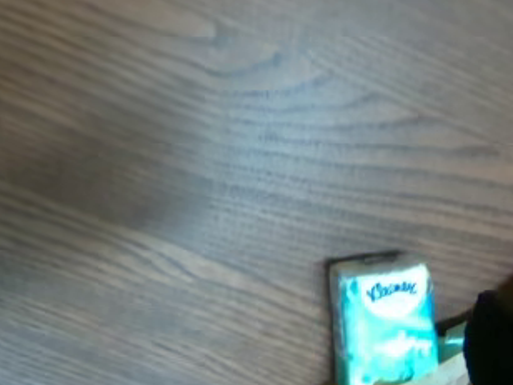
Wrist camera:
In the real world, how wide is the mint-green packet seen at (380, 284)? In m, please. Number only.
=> 0.055
